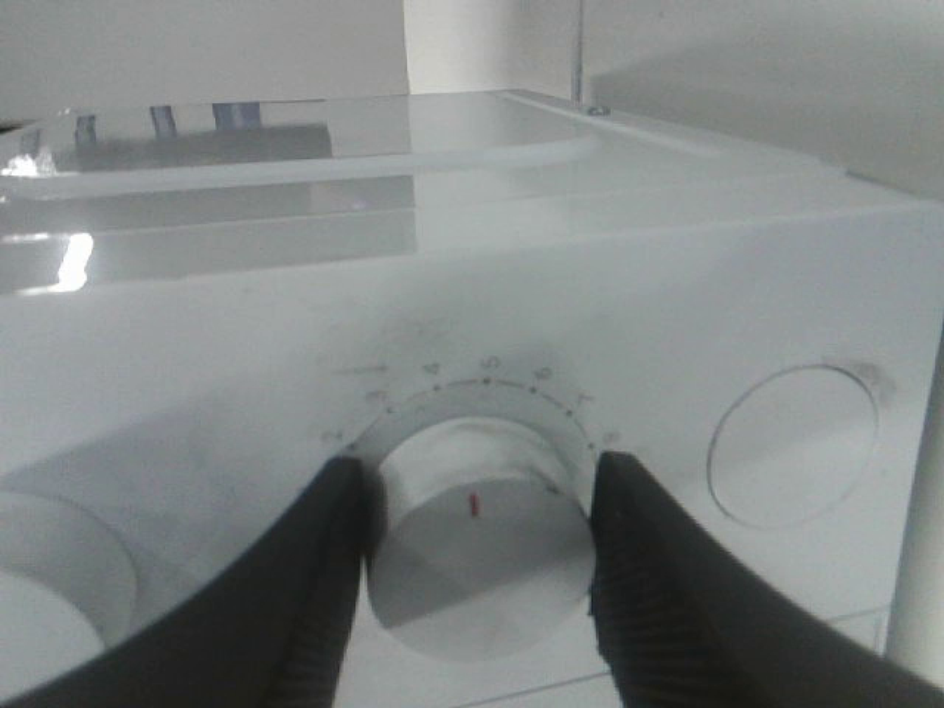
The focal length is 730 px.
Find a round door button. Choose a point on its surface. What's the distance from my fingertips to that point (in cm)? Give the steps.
Where the fingertips would meet: pixel (473, 517), depth ≈ 12.0 cm
Round door button: pixel (788, 447), depth ≈ 14.0 cm
Ahead = object depth − fingertip depth = 14.0 − 12.0 = 2.0 cm
Right of the fingertips ≈ 6.0 cm
Down from the fingertips ≈ -0.8 cm
Straight-line distance = √(ahead² + right² + down²) = √(2.0² + 6.0² + (-0.8)²) = 6.4 cm
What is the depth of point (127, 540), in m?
0.117
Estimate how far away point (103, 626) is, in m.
0.107
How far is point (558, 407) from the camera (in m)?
0.125
